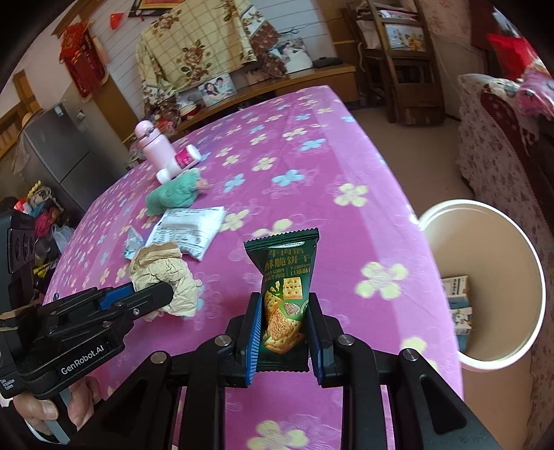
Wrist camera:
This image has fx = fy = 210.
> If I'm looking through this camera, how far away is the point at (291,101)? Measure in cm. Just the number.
53.0
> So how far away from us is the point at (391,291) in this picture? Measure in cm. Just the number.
15.0
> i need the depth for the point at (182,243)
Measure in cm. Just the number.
25.4
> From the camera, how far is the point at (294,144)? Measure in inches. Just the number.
13.3
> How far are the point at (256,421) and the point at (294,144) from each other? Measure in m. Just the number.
0.379
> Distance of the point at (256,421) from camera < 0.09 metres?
no
